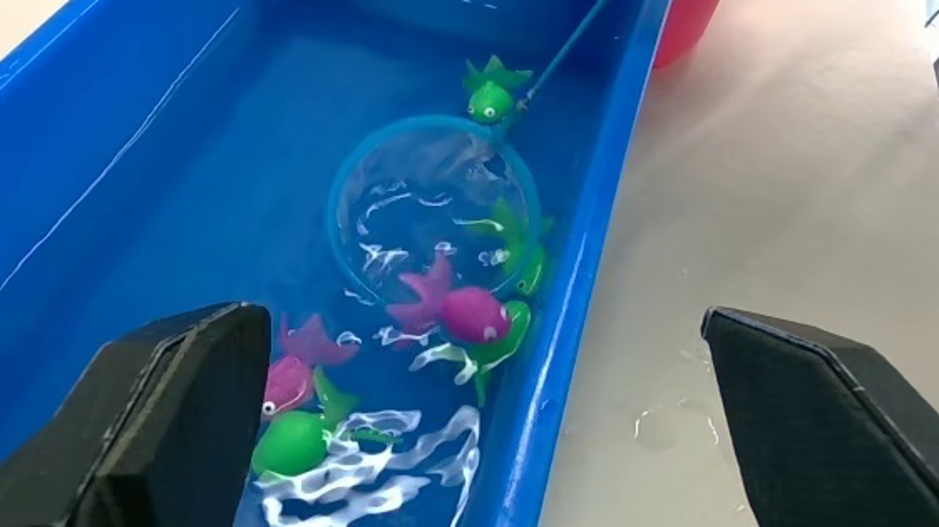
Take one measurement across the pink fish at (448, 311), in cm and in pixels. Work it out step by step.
True size ≈ 3.6 cm
Endpoints: (403, 274), (484, 341)
Apparent size = √((484 - 403)² + (341 - 274)²) = 105 px
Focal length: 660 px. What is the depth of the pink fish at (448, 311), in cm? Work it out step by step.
Depth = focal length · true size / apparent size = 660 · 3.6 / 105 = 22.6 cm
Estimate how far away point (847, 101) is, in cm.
34.6
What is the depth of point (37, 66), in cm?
19.5
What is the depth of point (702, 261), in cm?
27.8
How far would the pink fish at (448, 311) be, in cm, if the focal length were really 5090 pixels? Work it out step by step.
Depth = focal length · true size / apparent size = 5090 · 3.6 / 105 = 174.5 cm
